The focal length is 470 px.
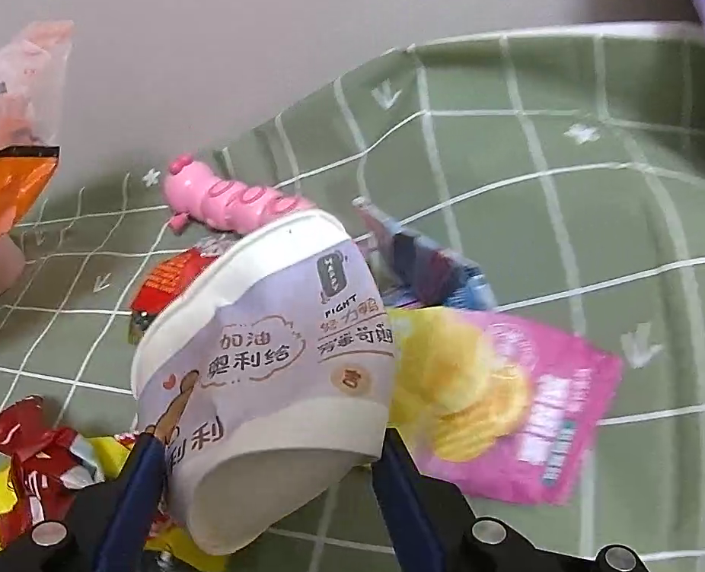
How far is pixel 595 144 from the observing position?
0.177 meters

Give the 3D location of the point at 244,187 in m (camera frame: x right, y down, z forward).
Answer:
(-0.060, -0.056, 0.258)

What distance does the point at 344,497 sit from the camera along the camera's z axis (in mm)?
151

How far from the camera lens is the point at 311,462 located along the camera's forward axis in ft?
0.331

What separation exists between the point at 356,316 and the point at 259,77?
0.679 ft

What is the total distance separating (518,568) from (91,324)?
0.240 m

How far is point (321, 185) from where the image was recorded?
0.252 metres

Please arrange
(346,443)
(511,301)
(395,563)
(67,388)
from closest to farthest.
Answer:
(346,443) < (395,563) < (511,301) < (67,388)

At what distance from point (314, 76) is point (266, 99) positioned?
34mm

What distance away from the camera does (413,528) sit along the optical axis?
83 mm

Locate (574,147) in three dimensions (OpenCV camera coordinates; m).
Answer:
(0.096, -0.059, 0.179)

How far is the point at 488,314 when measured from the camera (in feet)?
0.496

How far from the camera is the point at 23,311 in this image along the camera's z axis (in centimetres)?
24.9

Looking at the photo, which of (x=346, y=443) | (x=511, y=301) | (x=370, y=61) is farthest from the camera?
(x=370, y=61)

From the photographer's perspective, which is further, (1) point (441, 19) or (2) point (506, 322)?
(1) point (441, 19)

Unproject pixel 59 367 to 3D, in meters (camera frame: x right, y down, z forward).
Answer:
(-0.154, 0.041, 0.211)

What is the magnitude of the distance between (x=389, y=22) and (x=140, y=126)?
184mm

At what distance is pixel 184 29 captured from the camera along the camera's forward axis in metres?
0.242

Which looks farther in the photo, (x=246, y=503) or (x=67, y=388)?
(x=67, y=388)

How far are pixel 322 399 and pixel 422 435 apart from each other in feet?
0.178

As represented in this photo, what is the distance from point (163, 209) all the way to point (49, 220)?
0.392ft

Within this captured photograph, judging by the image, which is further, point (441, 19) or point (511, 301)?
point (441, 19)

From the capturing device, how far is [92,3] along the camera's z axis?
0.226 meters
